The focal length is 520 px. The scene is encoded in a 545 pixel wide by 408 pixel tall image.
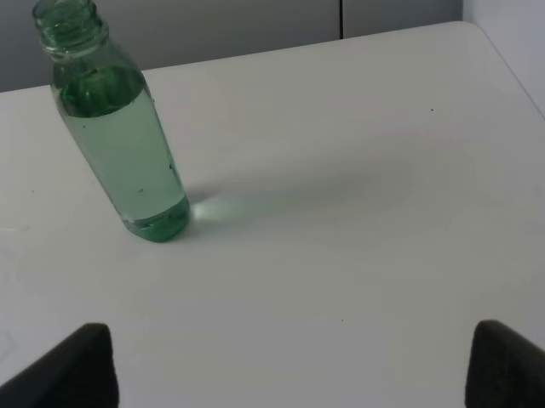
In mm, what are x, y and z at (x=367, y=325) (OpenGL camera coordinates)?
(73, -94, -406)

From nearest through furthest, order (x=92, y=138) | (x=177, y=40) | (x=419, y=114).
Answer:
(x=92, y=138)
(x=419, y=114)
(x=177, y=40)

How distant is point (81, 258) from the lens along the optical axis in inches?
18.72

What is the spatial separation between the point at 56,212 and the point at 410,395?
36.5cm

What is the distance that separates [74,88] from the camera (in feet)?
1.141

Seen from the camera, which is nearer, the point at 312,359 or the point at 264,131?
the point at 312,359

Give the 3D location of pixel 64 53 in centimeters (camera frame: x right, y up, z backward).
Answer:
(-13.3, 9.6, -33.0)

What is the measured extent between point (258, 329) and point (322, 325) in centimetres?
5.1

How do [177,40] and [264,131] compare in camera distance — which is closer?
[264,131]

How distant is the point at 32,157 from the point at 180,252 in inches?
8.80

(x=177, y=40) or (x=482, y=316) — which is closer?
(x=482, y=316)

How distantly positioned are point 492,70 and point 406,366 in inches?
14.56

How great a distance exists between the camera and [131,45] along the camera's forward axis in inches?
30.04

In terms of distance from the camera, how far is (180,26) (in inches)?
29.45

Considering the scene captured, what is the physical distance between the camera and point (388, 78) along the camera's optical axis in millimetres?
596

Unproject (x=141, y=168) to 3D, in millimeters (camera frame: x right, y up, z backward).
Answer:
(-106, 29, -414)

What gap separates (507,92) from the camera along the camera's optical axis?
56.0 centimetres

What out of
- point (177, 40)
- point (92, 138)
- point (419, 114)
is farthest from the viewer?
point (177, 40)

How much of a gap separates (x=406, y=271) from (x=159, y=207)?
0.713ft

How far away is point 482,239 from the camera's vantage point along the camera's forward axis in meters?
0.445

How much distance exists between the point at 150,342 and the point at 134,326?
0.021 metres

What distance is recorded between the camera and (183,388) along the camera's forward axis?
1.275 feet

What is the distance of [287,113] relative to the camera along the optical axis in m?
0.573
